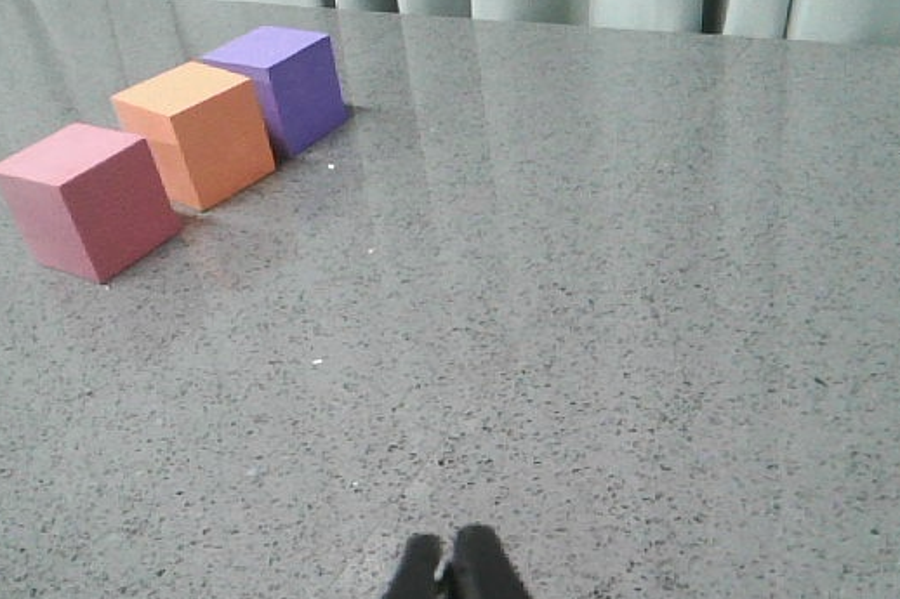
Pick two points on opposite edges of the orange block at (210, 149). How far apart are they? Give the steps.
Physical size ≈ 8.0 cm
Edge pixels: (170, 70), (232, 193)
Apparent size = √((232 - 170)² + (193 - 70)²) = 138 px
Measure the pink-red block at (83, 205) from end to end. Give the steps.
Physical size ≈ 8.2 cm
Edge pixels: (23, 236), (156, 168)
Apparent size = √((156 - 23)² + (236 - 168)²) = 149 px
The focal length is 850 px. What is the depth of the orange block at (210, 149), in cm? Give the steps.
Depth = focal length · physical size / apparent size = 850 · 8.0 / 138 = 49.3 cm
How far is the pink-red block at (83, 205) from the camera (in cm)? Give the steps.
Depth = focal length · physical size / apparent size = 850 · 8.2 / 149 = 46.8 cm
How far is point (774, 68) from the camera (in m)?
0.574
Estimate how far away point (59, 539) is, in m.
0.324
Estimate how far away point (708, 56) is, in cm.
60.2
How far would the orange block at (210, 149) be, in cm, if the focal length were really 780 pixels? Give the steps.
Depth = focal length · physical size / apparent size = 780 · 8.0 / 138 = 45.2 cm
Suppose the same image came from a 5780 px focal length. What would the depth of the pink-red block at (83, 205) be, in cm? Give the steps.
Depth = focal length · physical size / apparent size = 5780 · 8.2 / 149 = 318.1 cm
